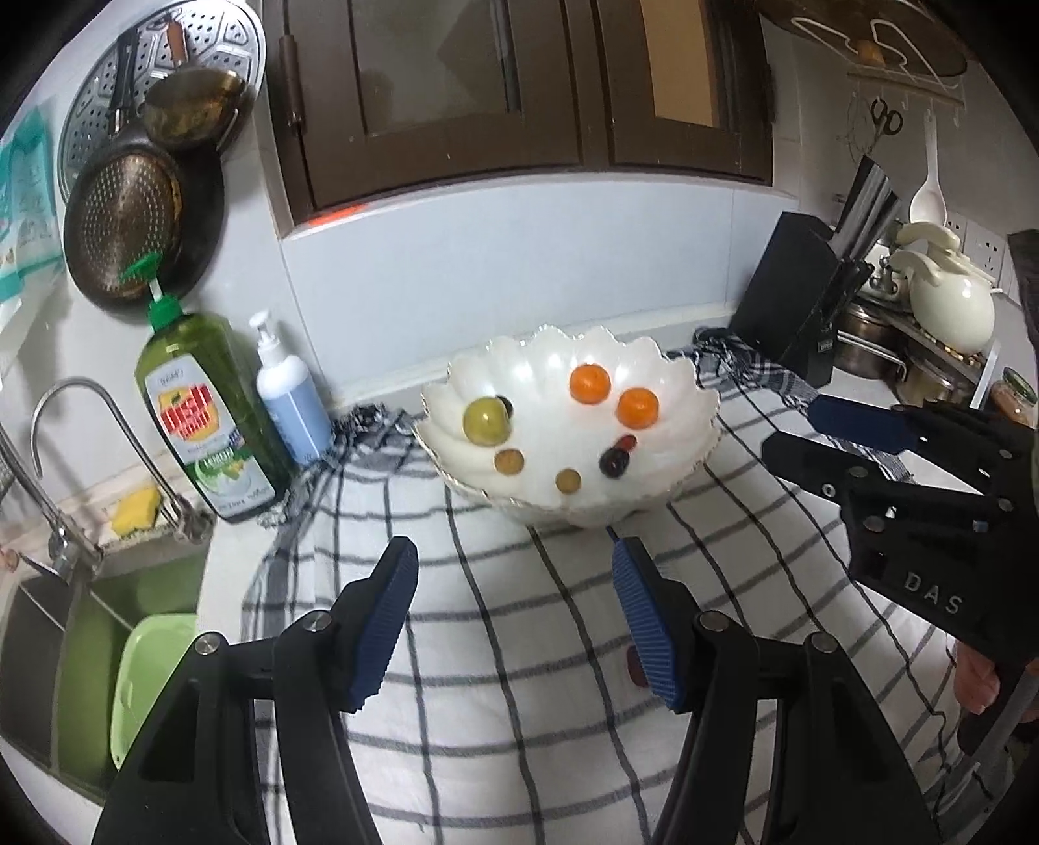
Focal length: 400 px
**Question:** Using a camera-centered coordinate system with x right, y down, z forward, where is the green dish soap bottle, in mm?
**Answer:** (-282, -17, 298)

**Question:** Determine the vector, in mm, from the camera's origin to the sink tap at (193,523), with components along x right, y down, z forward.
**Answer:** (-389, 98, 360)

